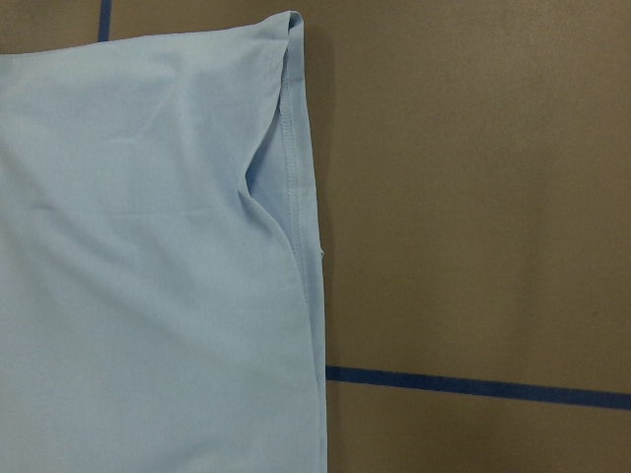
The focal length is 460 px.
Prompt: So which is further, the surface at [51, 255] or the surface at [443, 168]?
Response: My answer is the surface at [51, 255].

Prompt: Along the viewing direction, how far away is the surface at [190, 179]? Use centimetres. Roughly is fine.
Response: Depth: 34 cm.

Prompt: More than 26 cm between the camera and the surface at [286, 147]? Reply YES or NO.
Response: YES

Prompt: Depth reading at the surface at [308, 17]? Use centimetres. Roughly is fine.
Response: Its depth is about 34 cm.

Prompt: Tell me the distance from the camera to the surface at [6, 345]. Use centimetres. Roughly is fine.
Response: Looks like 36 cm.

